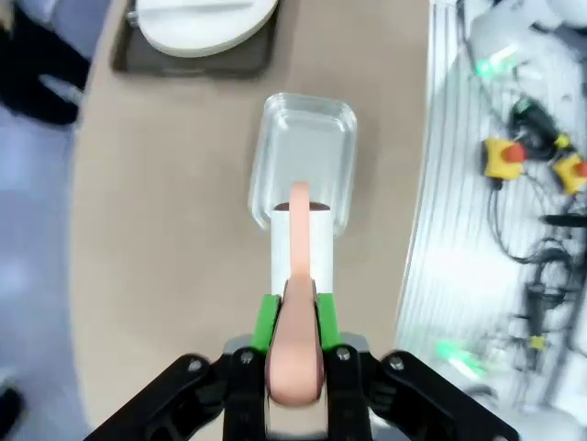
### Need depth of the surface at (463, 357) from the camera. Round it. Tell me briefly.
Somewhere near 0.63m.

### Need depth of the pink handle at (295, 353) from the camera. Round it. Tell me briefly.
Somewhere near 0.11m.

### Need depth of the surface at (286, 331) from the camera. Round it. Tell me briefly.
Somewhere near 0.12m.

